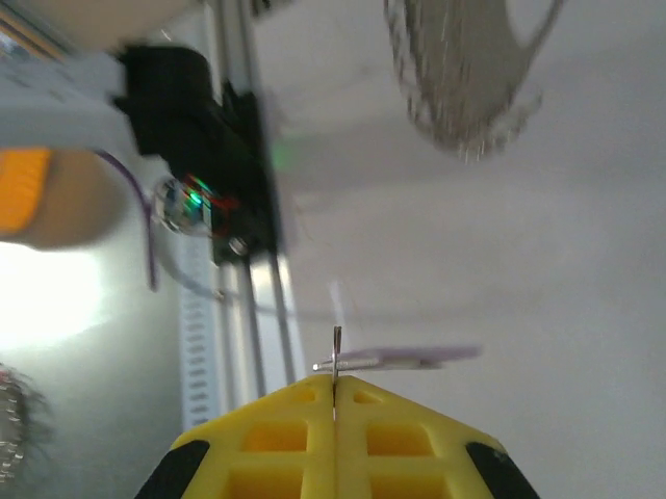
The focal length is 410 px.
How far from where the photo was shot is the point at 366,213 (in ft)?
1.19

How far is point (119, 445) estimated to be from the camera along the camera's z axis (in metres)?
0.39

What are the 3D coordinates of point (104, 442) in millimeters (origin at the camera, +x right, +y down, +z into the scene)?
(-221, 189, 396)

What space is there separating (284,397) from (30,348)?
0.54m

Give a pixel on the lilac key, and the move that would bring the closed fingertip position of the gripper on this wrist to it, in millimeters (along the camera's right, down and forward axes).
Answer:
(411, 359), offset (59, 49, 214)

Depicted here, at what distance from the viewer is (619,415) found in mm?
249

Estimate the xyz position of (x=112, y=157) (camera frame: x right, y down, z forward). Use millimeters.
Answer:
(-288, -122, 537)

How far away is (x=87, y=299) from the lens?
18.39 inches

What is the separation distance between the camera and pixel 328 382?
0.280 ft

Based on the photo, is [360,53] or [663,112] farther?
[360,53]

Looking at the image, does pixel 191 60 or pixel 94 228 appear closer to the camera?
pixel 191 60

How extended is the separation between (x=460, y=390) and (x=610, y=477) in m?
0.10

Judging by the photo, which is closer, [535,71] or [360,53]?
[535,71]

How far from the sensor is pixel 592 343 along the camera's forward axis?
26.6 centimetres

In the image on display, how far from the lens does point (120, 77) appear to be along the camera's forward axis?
301 mm

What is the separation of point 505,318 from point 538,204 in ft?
0.30

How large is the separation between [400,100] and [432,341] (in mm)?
224

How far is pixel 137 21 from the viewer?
22.72 inches
